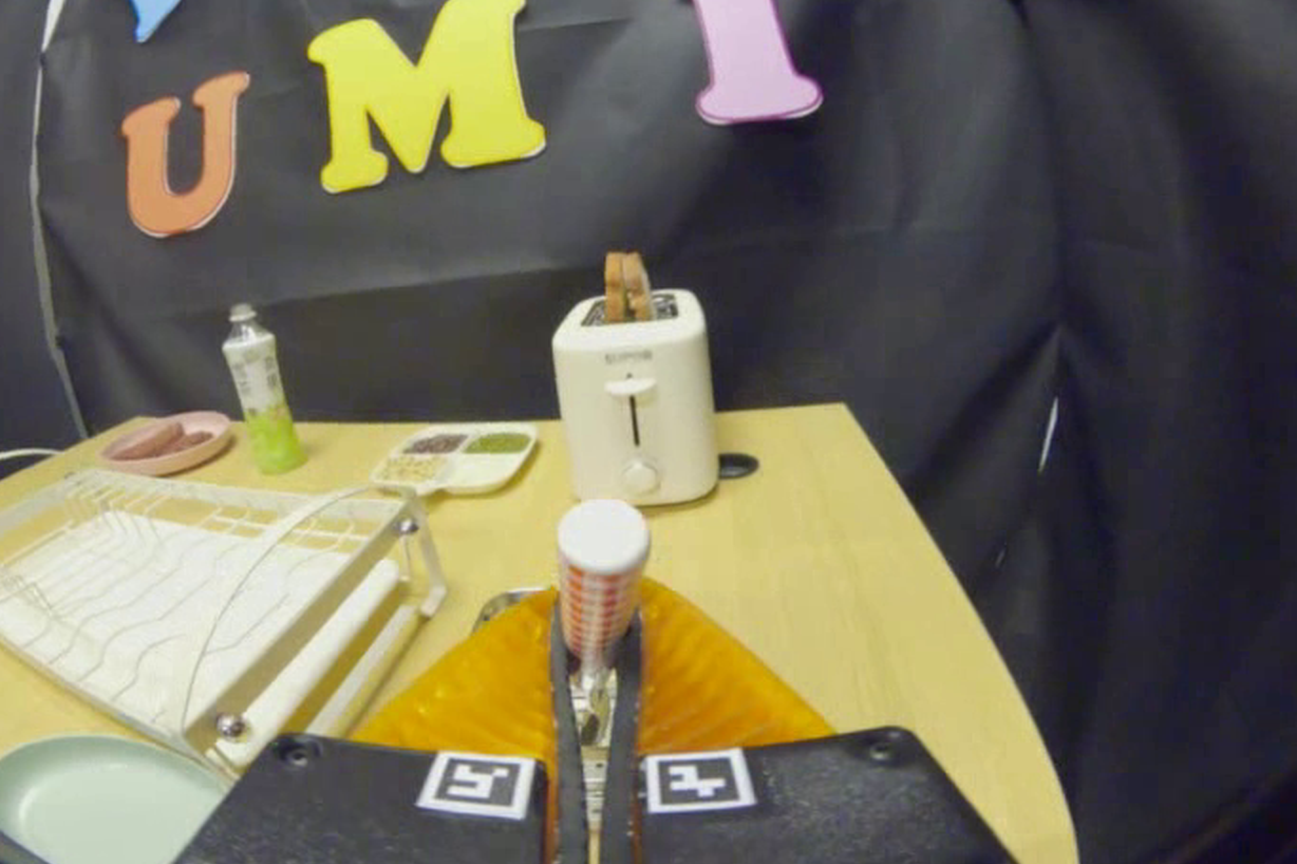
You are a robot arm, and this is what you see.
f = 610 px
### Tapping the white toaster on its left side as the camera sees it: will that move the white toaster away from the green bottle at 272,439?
yes

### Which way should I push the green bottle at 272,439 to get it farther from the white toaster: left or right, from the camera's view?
left

